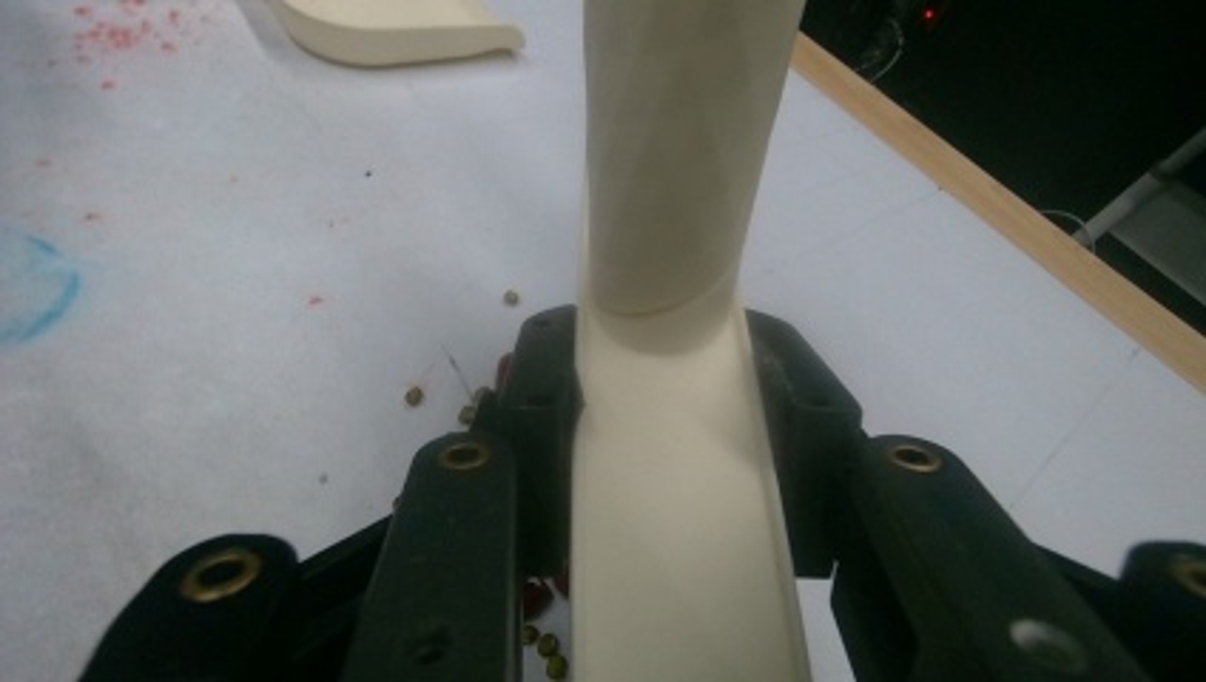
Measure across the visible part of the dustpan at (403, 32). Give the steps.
Real size ≈ 9.8 cm
Edge pixels: (291, 32), (519, 32)
Size in the image = 519 - 291 = 228 px
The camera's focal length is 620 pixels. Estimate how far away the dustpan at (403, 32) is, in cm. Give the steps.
Depth = focal length * real size / size in the image = 620 * 9.8 / 228 = 26.6 cm
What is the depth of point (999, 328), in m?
0.275
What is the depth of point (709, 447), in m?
0.084
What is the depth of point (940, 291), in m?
0.280
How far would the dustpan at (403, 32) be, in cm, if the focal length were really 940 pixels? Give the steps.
Depth = focal length * real size / size in the image = 940 * 9.8 / 228 = 40.4 cm
